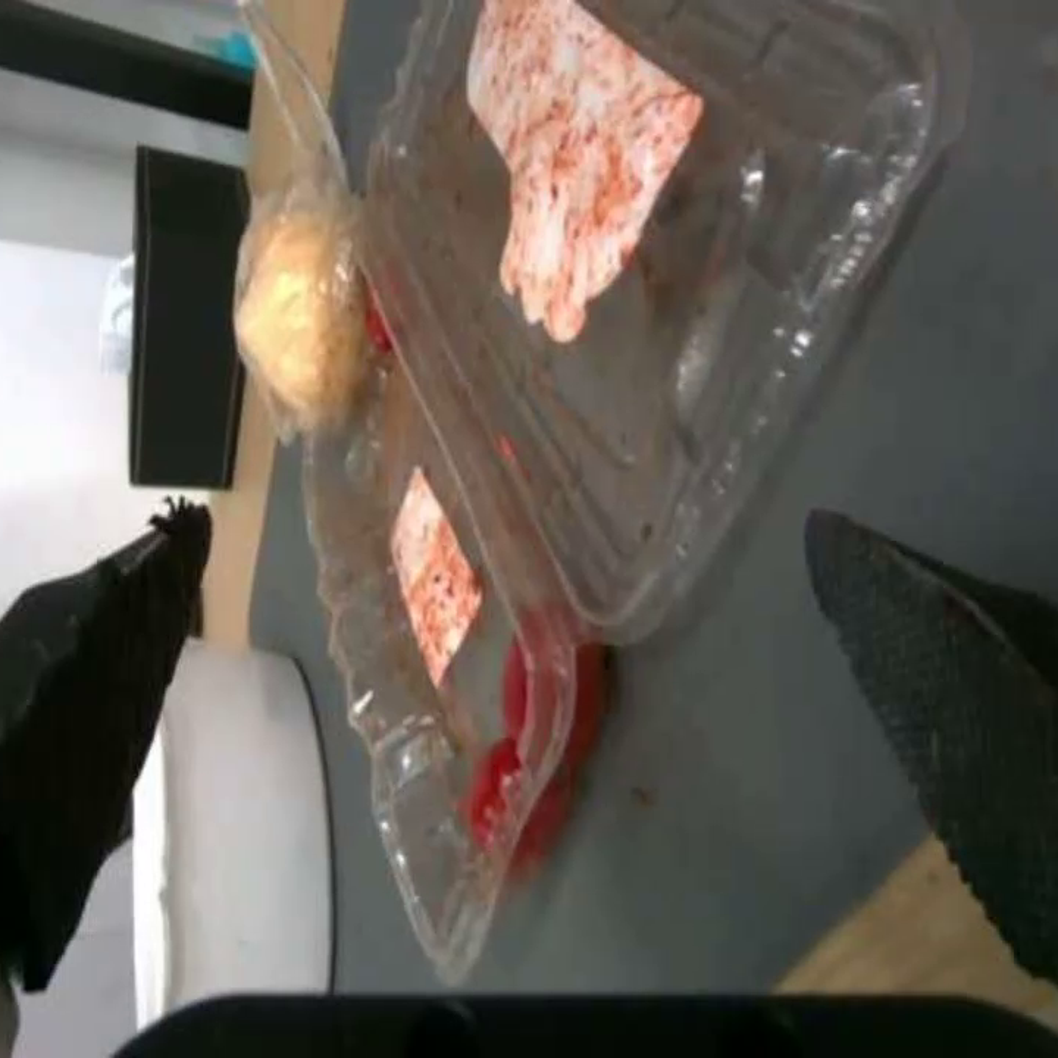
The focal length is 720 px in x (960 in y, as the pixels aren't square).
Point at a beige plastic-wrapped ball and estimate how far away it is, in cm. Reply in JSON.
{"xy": [300, 313], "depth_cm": 32.1}
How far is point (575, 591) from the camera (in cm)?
19.4
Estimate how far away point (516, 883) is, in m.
0.223
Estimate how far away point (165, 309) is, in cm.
61.6
